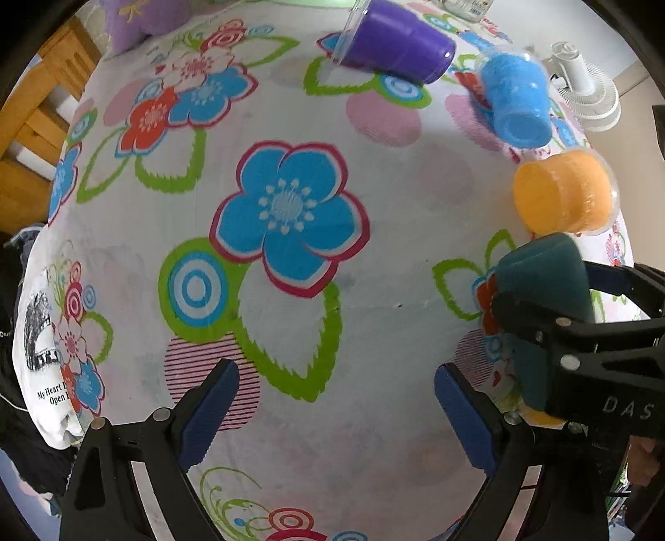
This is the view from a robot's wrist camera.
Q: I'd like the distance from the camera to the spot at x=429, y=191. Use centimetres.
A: ~14.5cm
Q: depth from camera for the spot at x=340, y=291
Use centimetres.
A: ~13.4cm
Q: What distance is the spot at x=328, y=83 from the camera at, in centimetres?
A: ~14.5cm
